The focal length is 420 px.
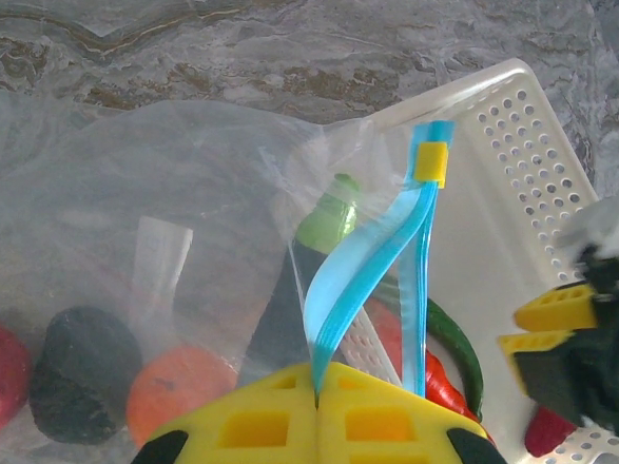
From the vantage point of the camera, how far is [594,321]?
0.247 m

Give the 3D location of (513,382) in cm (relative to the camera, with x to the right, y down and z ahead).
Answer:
(19.1, 14.1, 38.6)

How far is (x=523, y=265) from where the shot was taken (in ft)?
1.368

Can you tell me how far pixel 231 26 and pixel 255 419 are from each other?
1.147 ft

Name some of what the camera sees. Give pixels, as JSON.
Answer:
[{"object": "green cap", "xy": [330, 219]}, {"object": "light-blue zipper", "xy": [361, 267]}, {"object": "yellow slider", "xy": [430, 162]}]

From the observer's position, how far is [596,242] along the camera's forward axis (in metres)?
0.204

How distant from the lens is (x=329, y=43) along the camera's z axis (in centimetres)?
38.2

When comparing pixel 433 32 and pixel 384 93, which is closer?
pixel 384 93

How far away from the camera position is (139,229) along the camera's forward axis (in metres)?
0.292

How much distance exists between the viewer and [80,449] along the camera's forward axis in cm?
25.5

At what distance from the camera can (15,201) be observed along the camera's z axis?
266 mm

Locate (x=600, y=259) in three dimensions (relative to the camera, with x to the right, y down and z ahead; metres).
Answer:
(0.147, 0.014, 0.208)

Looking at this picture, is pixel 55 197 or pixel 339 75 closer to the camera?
pixel 55 197

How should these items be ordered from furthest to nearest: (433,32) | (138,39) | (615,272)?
(433,32), (138,39), (615,272)

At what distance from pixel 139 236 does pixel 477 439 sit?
27.3cm

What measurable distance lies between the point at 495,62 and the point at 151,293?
0.431 meters

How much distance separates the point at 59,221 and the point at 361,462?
280 mm

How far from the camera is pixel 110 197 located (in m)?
0.288
